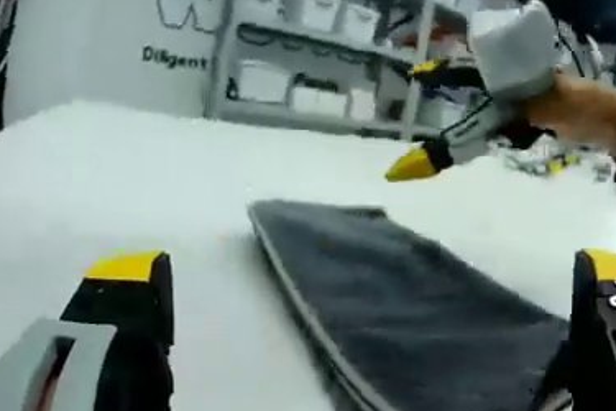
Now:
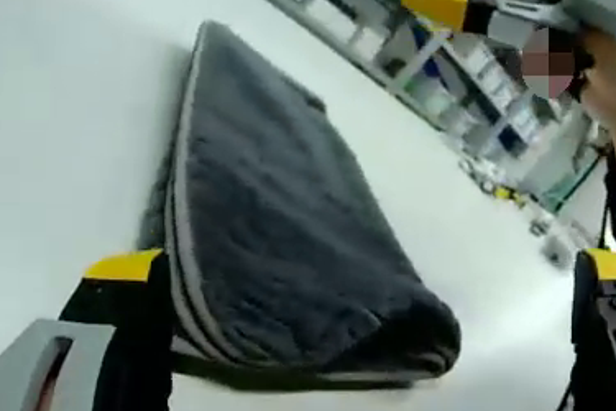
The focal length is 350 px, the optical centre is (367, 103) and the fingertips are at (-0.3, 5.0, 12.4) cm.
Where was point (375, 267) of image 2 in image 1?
[514, 333]
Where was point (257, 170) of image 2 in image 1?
[374, 317]
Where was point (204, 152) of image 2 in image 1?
[340, 332]
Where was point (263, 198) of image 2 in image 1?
[401, 340]
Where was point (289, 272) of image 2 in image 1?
[466, 380]
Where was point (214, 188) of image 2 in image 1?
[369, 358]
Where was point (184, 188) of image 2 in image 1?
[353, 370]
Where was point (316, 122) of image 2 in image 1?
[389, 234]
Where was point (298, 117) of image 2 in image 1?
[374, 242]
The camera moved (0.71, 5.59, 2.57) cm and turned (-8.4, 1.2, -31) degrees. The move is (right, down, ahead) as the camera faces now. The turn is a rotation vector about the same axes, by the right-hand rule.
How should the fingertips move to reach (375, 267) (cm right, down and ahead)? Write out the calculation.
Match in image 1: (514, 333)
Lens distortion: too large to triangulate
Estimated depth ≈ 18.4 cm
Right of the camera ≈ 0.5 cm
Down from the camera ≈ 9.3 cm
From the fingertips = (right, down, depth) - fingertips = (0.5, 9.3, 18.4) - (-0.3, 5.0, 12.4) = (0.8, 4.3, 6.0) cm
Between the fingers? no
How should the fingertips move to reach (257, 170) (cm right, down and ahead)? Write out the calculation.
Match in image 1: (374, 317)
Lens distortion: too large to triangulate
Estimated depth ≈ 19.7 cm
Right of the camera ≈ -6.5 cm
Down from the camera ≈ 3.9 cm
From the fingertips = (right, down, depth) - fingertips = (-6.5, 3.9, 19.7) - (-0.3, 5.0, 12.4) = (-6.2, -1.1, 7.3) cm
Between the fingers? no
